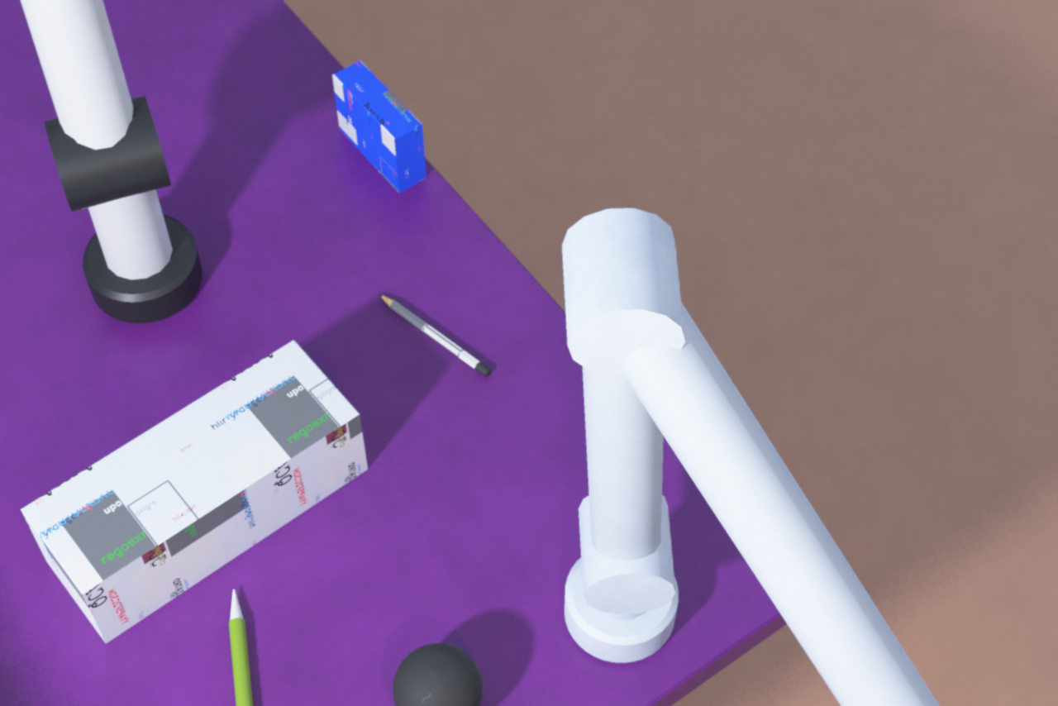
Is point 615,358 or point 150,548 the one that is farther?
point 150,548

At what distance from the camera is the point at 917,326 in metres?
2.298

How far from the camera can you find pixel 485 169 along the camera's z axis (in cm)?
245.2

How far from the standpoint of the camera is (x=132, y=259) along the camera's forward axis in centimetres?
121.8

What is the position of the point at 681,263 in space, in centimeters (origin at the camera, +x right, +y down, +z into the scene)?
(21.2, -12.5, 235.7)

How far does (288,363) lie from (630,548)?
28.7 cm

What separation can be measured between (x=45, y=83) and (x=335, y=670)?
58.4 centimetres

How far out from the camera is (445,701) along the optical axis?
1.037 meters

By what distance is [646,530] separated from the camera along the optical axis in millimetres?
993

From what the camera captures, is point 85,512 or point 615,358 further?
point 85,512

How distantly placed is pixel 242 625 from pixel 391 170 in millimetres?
389

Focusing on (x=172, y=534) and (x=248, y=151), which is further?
(x=248, y=151)

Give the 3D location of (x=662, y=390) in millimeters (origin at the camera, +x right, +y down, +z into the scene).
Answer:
(65, 18, 821)

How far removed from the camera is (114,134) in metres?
1.126

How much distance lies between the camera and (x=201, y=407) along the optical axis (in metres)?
1.129

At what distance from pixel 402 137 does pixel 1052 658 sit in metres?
1.162

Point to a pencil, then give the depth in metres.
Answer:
[438, 336], 1.243 metres

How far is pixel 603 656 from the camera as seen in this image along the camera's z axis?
3.603 ft
